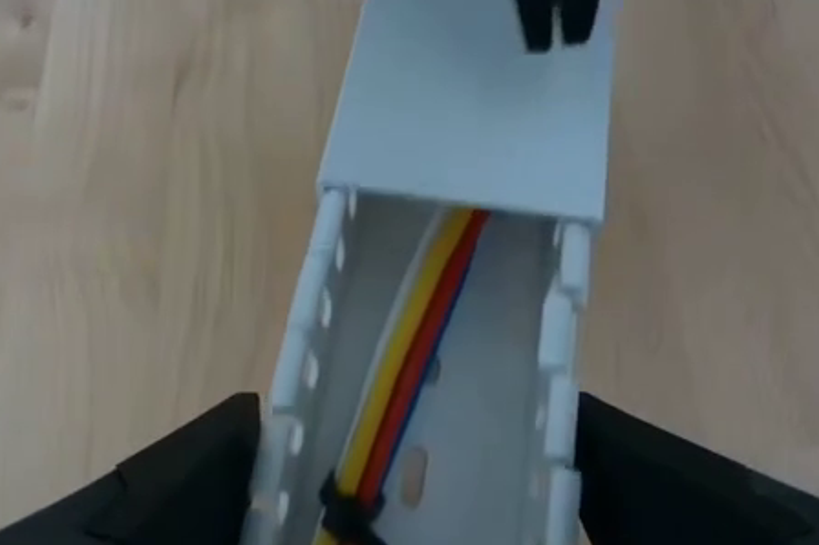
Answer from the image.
Q: In gripper terms, how much left/right and up/down until the tool tip points at the thin black ziptie at (x=351, y=514)? A rough figure will do.
A: left by 1cm / down by 2cm
